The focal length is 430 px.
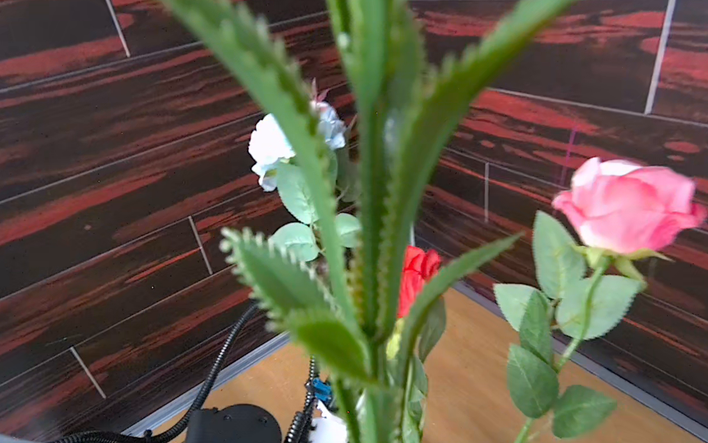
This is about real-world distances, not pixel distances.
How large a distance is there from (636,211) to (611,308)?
73mm

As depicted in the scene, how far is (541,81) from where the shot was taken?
0.591 metres

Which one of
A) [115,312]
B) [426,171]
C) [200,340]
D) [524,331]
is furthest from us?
[200,340]

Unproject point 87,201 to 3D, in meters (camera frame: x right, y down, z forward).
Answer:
(-0.371, -0.024, 0.611)

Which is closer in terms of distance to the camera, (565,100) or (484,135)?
(565,100)

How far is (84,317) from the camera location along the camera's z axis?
654mm

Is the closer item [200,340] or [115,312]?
[115,312]

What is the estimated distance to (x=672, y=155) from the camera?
0.487 m

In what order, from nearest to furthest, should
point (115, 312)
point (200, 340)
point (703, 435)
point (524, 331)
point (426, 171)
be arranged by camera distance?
1. point (426, 171)
2. point (524, 331)
3. point (703, 435)
4. point (115, 312)
5. point (200, 340)

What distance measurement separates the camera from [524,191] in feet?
2.208

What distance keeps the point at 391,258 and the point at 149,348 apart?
771 mm

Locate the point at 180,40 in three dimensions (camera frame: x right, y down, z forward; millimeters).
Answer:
(-241, -231, 623)

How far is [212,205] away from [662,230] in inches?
24.66

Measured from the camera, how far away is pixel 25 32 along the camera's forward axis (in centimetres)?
52.4

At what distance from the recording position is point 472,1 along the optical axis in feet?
2.083

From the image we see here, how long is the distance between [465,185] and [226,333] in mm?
517

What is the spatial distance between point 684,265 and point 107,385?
2.839 feet

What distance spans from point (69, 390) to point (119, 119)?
408 millimetres

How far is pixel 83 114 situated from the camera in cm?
57.9

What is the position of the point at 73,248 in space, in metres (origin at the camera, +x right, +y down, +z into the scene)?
(-0.399, 0.038, 0.618)

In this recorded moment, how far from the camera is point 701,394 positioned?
55.1cm

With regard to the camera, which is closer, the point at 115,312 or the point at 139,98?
the point at 139,98

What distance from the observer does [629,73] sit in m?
0.499
